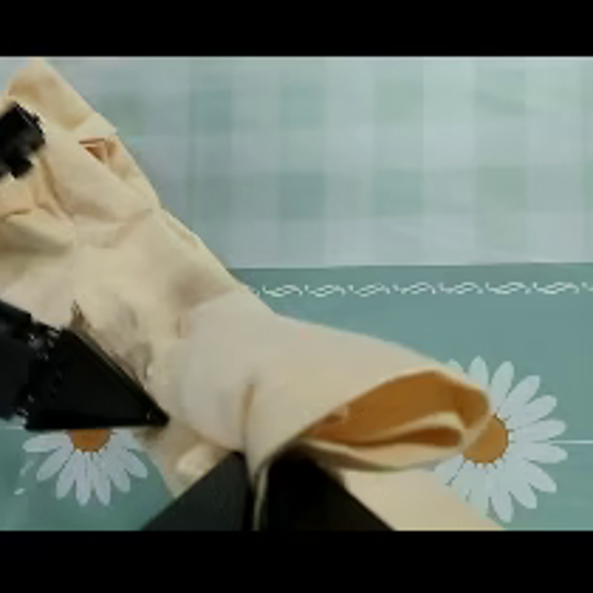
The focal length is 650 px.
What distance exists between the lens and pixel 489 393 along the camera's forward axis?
0.508 metres

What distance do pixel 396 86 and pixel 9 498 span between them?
474mm

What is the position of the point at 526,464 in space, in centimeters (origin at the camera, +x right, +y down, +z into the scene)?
(17.4, 12.8, 49.8)

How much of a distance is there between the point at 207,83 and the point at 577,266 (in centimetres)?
34.0

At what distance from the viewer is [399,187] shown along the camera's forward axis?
54.0 centimetres

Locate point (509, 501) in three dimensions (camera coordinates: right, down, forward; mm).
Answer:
(161, 155, 495)

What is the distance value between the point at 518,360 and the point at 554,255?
87mm

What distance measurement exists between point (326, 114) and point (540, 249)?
20.6cm

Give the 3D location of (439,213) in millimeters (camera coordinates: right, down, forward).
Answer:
(115, -67, 534)

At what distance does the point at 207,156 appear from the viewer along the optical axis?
1.833 feet

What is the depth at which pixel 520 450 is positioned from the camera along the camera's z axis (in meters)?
0.500

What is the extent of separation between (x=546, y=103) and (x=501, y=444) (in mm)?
273

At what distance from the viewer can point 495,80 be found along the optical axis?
0.545m

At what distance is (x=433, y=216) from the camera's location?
0.534 meters

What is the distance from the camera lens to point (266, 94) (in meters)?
0.561

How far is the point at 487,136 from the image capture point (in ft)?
1.769

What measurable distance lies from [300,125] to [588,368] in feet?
0.983

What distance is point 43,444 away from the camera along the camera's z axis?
53.3cm
